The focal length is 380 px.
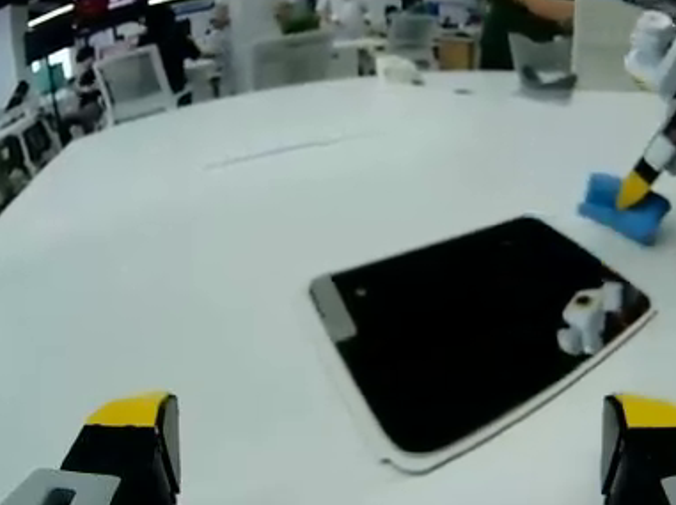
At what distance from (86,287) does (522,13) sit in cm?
173.7

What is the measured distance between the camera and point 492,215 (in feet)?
1.151

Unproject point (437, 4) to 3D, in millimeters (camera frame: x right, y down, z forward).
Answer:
(1389, -3687, 4583)

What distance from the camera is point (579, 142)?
0.531 m

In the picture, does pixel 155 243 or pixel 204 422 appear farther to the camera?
pixel 155 243

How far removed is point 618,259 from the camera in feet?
0.884

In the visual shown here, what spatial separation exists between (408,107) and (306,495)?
2.453 feet

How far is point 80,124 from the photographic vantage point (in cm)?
309.4

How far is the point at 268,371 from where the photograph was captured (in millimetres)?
221

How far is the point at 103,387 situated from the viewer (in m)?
0.210

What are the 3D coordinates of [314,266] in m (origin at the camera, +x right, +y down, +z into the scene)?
(-0.019, 0.012, 0.306)

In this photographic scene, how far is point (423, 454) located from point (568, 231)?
0.264 m

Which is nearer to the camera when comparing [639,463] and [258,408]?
[639,463]

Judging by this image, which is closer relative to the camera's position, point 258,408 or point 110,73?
point 258,408

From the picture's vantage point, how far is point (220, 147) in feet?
1.985

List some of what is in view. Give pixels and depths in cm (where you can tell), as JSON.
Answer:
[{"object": "dark rectangular mirror", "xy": [476, 323]}, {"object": "white table", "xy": [183, 261], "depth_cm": 32.8}]

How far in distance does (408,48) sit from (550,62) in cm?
179.1

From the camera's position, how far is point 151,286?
30.0 centimetres
